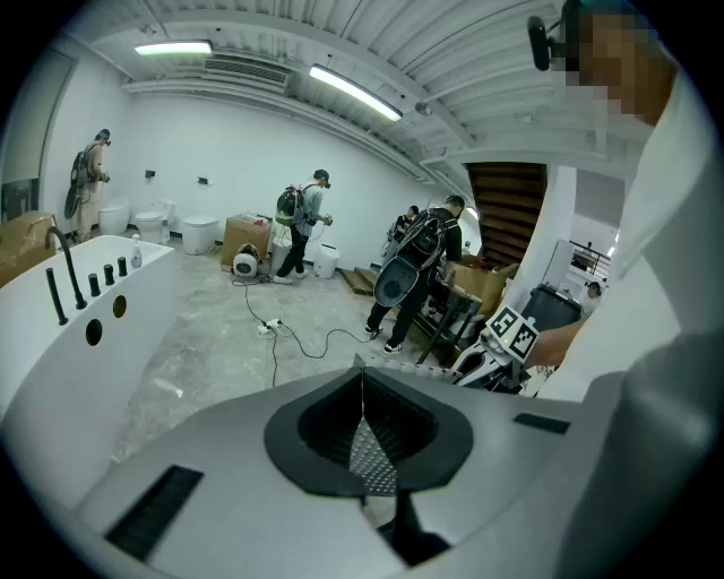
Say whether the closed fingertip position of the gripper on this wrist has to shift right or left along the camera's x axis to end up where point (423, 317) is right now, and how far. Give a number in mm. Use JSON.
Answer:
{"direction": "right", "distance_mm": 861}

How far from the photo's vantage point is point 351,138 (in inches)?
94.20

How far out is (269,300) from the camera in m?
1.792

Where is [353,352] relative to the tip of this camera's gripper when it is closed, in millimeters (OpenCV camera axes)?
(-74, 564, 1461)

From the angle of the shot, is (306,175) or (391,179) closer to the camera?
(306,175)

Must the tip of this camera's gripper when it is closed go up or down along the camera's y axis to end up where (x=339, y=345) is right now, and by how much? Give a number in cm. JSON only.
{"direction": "down", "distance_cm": 50.1}

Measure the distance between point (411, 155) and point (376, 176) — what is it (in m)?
0.821

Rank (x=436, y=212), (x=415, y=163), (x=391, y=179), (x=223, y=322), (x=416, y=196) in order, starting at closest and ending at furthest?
(x=223, y=322)
(x=436, y=212)
(x=415, y=163)
(x=391, y=179)
(x=416, y=196)

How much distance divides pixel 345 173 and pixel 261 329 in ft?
9.709

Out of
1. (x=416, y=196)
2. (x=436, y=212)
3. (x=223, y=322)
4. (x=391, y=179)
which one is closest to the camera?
(x=223, y=322)

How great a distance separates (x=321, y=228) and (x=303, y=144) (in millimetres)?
1565

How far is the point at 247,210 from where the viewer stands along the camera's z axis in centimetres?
249.9

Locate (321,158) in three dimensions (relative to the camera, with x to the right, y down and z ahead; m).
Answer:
(-0.679, -2.276, 2.561)

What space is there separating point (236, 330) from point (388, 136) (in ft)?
11.853

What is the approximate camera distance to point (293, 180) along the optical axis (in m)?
2.571

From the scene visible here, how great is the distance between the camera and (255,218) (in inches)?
92.13

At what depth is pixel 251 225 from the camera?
200.5cm

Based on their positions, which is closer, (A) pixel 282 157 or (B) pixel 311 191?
(B) pixel 311 191

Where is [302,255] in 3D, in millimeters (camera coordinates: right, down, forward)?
(-801, -455, 2282)

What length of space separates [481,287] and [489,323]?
1.794 metres

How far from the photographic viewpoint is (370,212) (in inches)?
131.48

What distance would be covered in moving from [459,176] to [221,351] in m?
4.228

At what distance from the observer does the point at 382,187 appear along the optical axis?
3.187m

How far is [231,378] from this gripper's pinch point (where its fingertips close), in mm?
1222

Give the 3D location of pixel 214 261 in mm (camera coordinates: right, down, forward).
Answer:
(-2094, -373, 2004)

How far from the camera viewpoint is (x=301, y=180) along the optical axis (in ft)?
8.593

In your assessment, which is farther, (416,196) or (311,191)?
(416,196)
